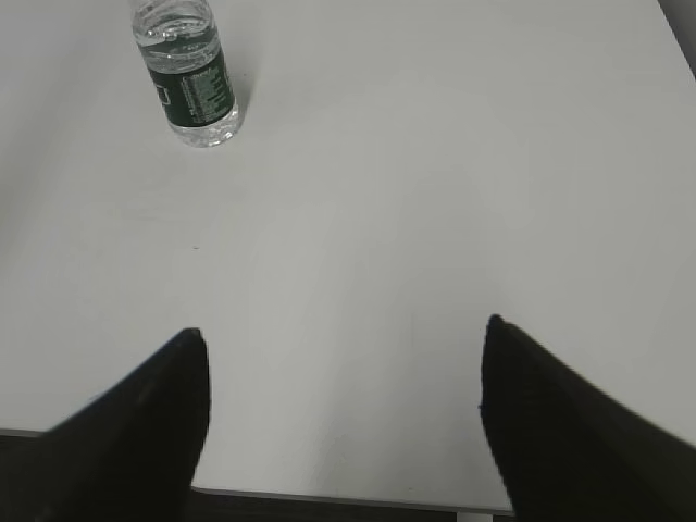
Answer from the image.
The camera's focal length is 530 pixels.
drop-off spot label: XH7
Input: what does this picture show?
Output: a clear bottle with a green label on a plain white surface, with two dark gripper fingers in the foreground.
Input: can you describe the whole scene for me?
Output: a clear plastic bottle with a dark green label stands on a mostly bare white surface, near the top left and partly cut off by the frame. two dark, blurry gripper fingers reach in from the bottom corners with nothing between them. the edge of the surface shows along the bottom, with a darker area beyond it.
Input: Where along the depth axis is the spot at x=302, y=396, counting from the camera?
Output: 0.338 meters
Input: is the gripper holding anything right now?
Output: no, it's empty
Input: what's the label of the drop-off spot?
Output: XH7
